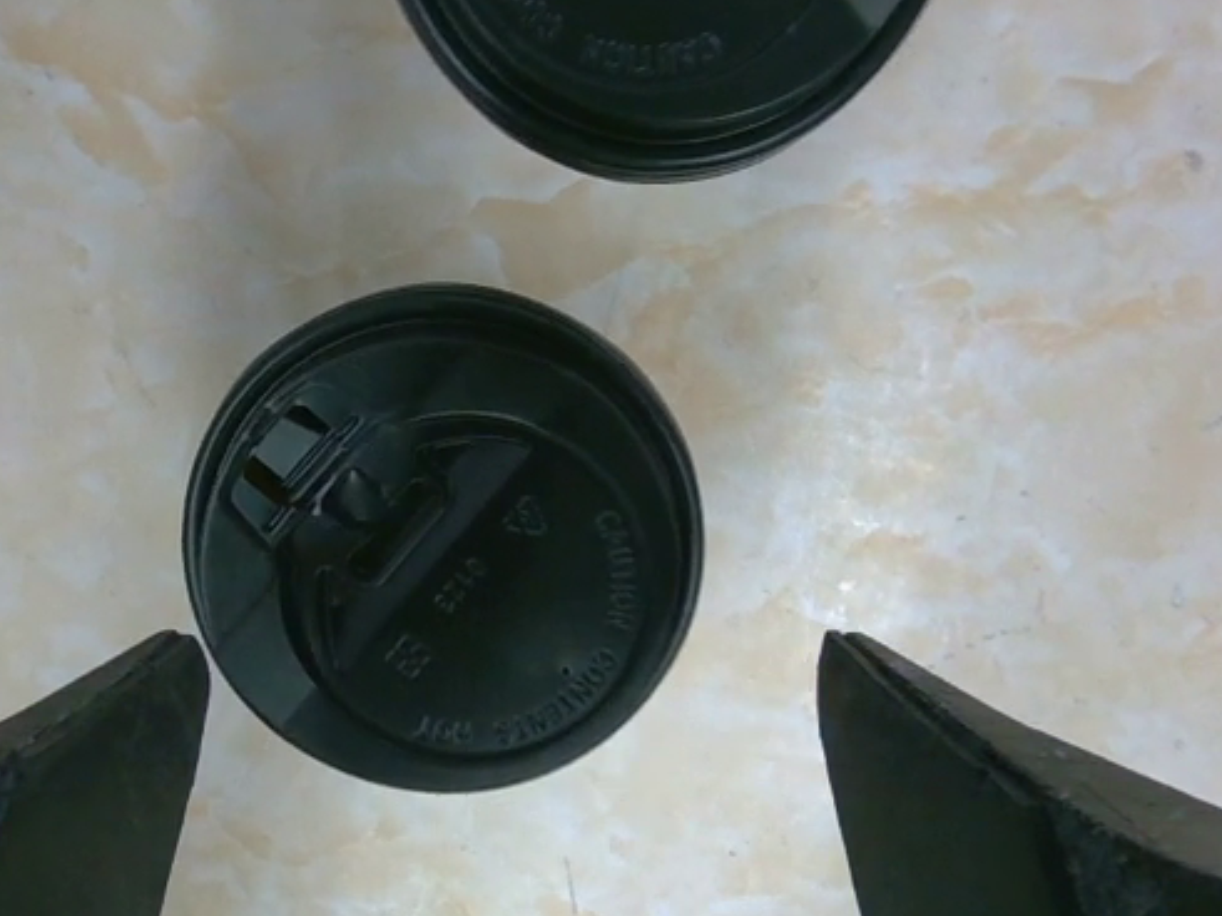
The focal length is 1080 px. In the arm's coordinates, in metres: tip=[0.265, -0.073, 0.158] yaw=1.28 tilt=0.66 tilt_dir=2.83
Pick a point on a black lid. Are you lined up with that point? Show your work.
Black lid: pixel (441, 516)
Going straight down, the gripper lands at: (504, 602)
Error right in the picture ≈ -0.010 m
Error up in the picture ≈ 0.015 m
Picture right, in the arm's axes = (cos(yaw), sin(yaw)) = (cos(1.28), sin(1.28)) = (0.287, 0.958)
Picture up, in the arm's axes = (-sin(yaw), cos(yaw)) = (-0.958, 0.287)
Move = error right × picture right + error up × picture up = -0.010 × (0.287, 0.958) + 0.015 × (-0.958, 0.287) = (-0.017, -0.005) m
Goal = tip + move = (0.265, -0.073) + (-0.017, -0.005) = (0.248, -0.078) m
Length of the move = √((-0.017)² + (-0.005)²) = 0.018 m
Lined up (within 0.02 m)? 0.018 < 0.02, so yes
